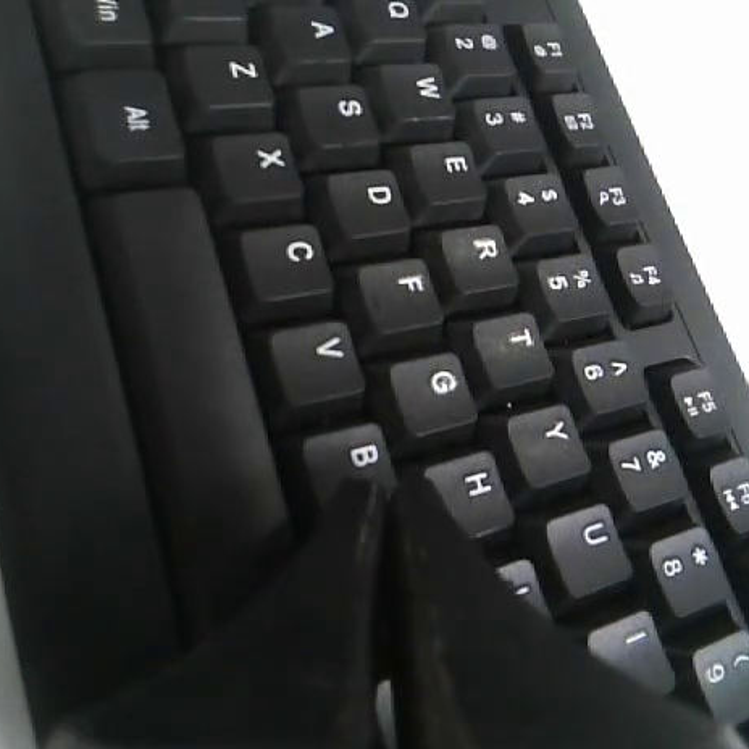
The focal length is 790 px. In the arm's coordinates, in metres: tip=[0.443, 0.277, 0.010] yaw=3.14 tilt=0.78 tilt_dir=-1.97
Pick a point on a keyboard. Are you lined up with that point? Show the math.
Keyboard: at (286, 249)
Going straight down, the gripper lands at: (373, 580)
Error right in the picture: about -0.017 m
Error up in the picture: about 0.055 m
Picture right, in the arm's axes = (cos(yaw), sin(yaw)) = (cos(3.14), sin(3.14)) = (-1.000, 0.002)
Picture up, in the arm's axes = (-sin(yaw), cos(yaw)) = (-0.002, -1.000)
Move = error right * picture right + error up * picture up = -0.017 * (-1.000, 0.002) + 0.055 * (-0.002, -1.000) = (0.017, -0.055) m
Goal = tip + move = (0.443, 0.277) + (0.017, -0.055) = (0.460, 0.222) m
Distance to move = sqrt(0.017^2 + (-0.055)^2) = 0.058 m
Lined up (within 0.02 m)? 0.058 >= 0.02, so no
